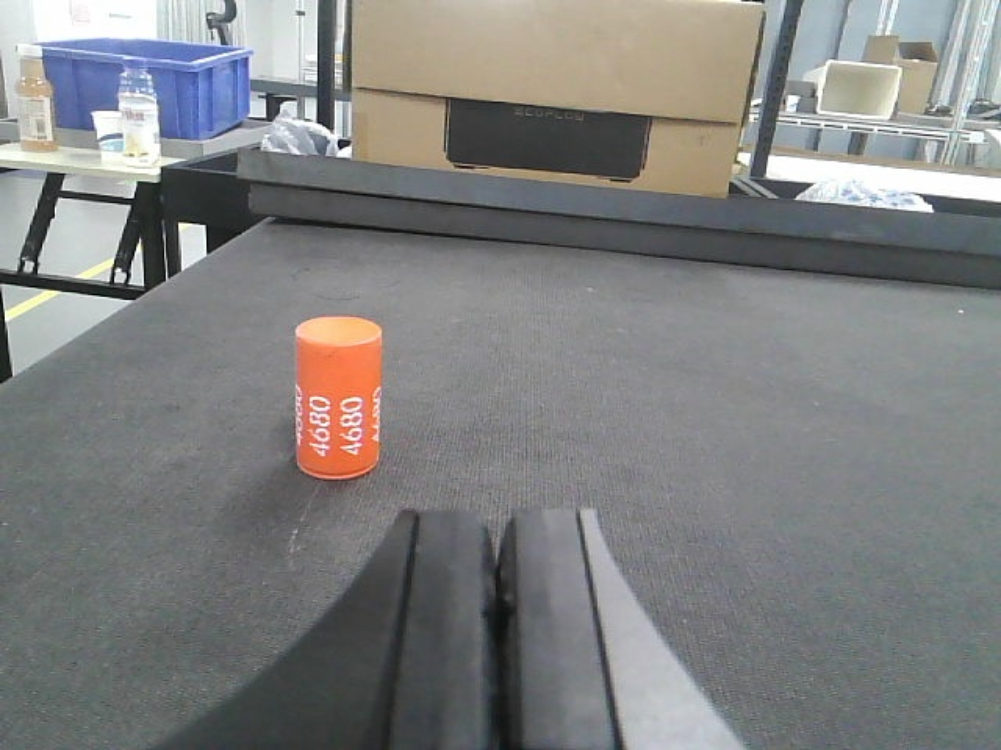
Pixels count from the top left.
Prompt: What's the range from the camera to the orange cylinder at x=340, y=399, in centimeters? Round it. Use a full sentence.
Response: Relative to the camera, the orange cylinder at x=340, y=399 sits at a depth of 40 cm.

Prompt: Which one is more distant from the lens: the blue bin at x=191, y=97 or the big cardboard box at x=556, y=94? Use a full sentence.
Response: Comparing the blue bin at x=191, y=97 with the big cardboard box at x=556, y=94, the object at greater depth is the blue bin.

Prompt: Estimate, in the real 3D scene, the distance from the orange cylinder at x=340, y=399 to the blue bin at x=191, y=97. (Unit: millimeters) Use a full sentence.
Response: The distance from the orange cylinder at x=340, y=399 to the blue bin at x=191, y=97 is 1278 mm.

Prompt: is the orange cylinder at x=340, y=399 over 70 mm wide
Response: Nope.

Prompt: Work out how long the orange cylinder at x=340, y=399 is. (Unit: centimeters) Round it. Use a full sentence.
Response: At full length, the orange cylinder at x=340, y=399 measures close to 9 cm.

